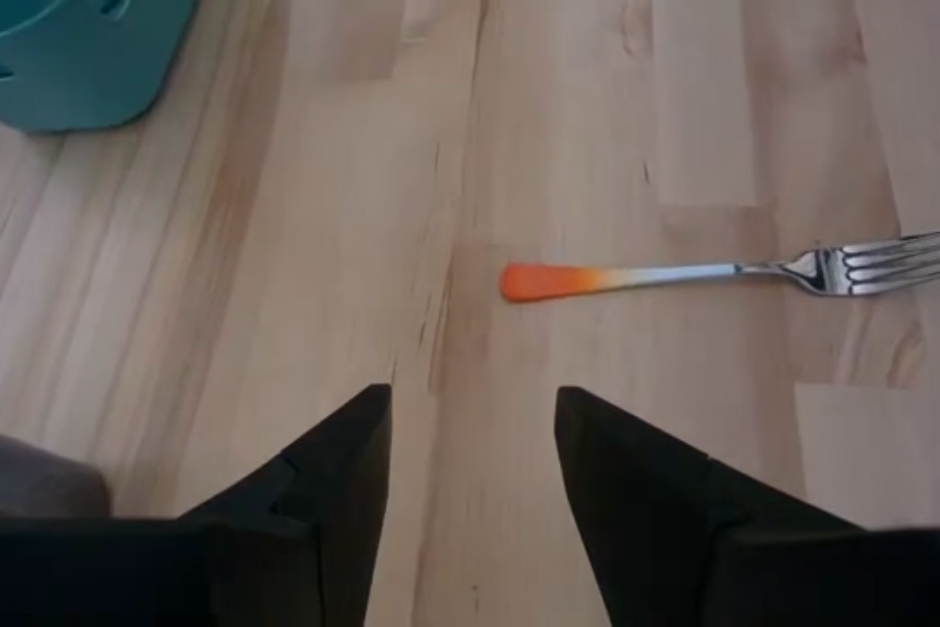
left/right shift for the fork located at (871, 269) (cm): right: 16.4
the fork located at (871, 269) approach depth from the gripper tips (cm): 11.9
